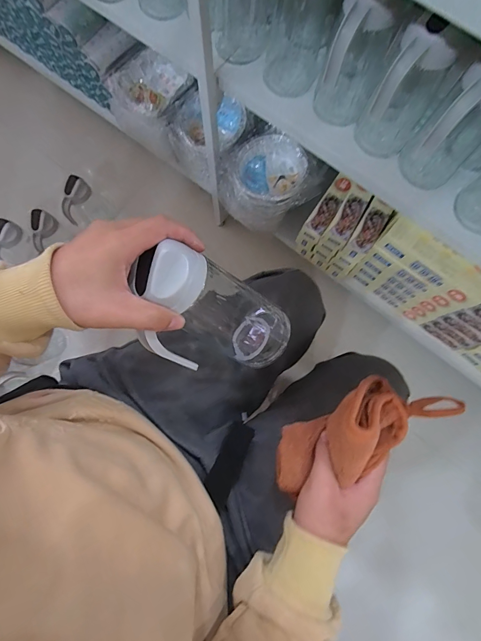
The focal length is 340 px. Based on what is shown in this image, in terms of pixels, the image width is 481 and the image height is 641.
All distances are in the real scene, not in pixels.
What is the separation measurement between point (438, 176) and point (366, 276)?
0.298 m

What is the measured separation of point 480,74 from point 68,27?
84.0 centimetres

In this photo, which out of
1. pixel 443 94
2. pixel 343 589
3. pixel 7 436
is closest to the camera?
pixel 7 436

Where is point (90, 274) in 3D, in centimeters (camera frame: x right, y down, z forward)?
(-11.3, -3.5, 25.8)

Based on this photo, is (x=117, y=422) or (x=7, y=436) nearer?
(x=7, y=436)

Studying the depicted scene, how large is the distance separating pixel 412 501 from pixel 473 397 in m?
0.332

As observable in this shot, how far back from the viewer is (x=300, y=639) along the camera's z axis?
10.48 inches

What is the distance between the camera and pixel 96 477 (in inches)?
11.42

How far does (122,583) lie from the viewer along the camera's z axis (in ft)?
0.793

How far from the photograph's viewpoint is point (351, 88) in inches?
19.97

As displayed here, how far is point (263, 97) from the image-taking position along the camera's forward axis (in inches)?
22.27

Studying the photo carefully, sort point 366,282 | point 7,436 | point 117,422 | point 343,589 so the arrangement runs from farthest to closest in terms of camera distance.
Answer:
1. point 343,589
2. point 366,282
3. point 117,422
4. point 7,436

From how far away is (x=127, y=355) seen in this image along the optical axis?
1.495ft

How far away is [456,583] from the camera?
87.8 cm

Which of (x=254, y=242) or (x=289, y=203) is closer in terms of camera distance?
(x=289, y=203)

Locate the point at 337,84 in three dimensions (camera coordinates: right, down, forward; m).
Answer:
(0.145, -0.352, 0.508)

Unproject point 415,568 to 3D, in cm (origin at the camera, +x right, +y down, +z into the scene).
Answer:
(46.9, 66.9, 91.7)

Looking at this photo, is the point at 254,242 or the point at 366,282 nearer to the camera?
the point at 366,282

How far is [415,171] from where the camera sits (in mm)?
520

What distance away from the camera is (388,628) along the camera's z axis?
0.885 m

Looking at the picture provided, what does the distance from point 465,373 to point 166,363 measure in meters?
0.761

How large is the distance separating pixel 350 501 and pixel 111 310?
0.265 meters

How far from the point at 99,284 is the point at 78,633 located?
0.225 metres
